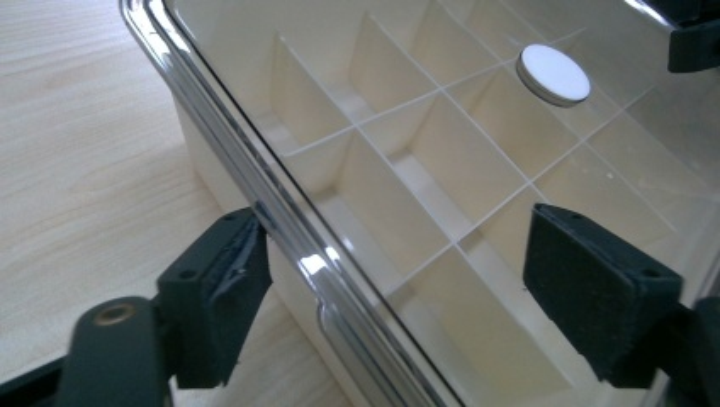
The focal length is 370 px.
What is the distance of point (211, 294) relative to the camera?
65 millimetres

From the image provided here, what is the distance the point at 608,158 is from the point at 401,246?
160 millimetres

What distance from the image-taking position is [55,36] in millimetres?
194

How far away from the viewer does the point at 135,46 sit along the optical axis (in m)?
0.206

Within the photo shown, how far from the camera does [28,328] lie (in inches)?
5.18

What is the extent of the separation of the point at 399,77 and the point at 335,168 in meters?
0.068

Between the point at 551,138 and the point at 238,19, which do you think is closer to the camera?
the point at 238,19

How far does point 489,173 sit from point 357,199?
68 mm

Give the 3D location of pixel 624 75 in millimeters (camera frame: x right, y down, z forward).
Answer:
(188, -92, 261)

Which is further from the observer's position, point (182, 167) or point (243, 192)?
point (182, 167)

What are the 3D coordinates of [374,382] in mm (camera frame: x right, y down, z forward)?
(3, 39, 79)

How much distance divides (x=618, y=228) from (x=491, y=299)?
0.114m

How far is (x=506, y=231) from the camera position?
0.628ft

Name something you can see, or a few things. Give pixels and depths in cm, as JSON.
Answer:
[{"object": "box", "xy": [257, 178], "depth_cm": 8.8}]

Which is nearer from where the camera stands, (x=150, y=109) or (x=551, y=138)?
(x=150, y=109)

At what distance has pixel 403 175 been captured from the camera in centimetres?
21.2

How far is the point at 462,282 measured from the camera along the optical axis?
146mm

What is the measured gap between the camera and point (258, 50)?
17.3cm
